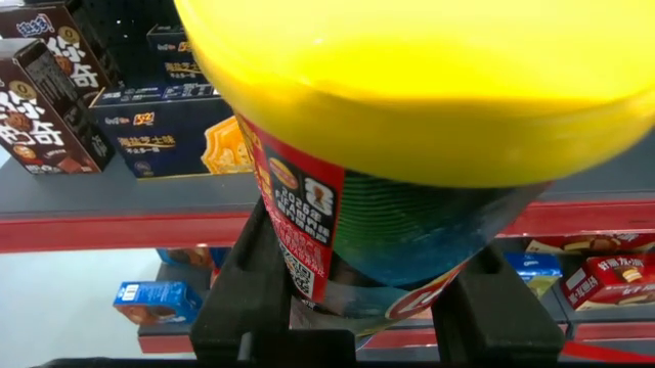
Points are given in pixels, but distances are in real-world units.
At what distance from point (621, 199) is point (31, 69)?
604mm

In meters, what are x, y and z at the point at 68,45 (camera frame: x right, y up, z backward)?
(-0.304, 0.168, -0.404)

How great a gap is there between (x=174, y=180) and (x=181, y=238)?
0.221ft

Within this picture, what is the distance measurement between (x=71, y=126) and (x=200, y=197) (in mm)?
153

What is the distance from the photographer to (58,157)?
1.276 ft

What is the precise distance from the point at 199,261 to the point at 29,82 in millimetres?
499

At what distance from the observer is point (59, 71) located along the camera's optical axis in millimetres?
347

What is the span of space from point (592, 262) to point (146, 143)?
2.496 ft

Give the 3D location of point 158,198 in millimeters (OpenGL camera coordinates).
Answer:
(-184, -12, -376)

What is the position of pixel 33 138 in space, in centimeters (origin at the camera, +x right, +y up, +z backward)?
(-31.7, 5.3, -37.1)

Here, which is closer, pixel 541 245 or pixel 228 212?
pixel 228 212

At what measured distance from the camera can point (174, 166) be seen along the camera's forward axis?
379mm

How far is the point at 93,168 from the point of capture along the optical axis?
39.9 centimetres

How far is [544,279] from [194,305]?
66.4 cm

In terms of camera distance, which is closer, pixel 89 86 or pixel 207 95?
pixel 207 95

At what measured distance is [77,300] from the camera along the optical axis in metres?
1.132

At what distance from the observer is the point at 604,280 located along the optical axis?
61.2 centimetres

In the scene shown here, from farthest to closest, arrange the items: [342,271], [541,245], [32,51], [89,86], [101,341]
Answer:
[101,341], [541,245], [89,86], [32,51], [342,271]

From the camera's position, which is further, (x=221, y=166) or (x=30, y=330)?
(x=30, y=330)

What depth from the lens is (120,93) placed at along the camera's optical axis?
0.330 meters

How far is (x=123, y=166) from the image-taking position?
41.1 cm

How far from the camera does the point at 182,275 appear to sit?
751 mm

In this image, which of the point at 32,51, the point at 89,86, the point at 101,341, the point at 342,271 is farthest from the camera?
the point at 101,341
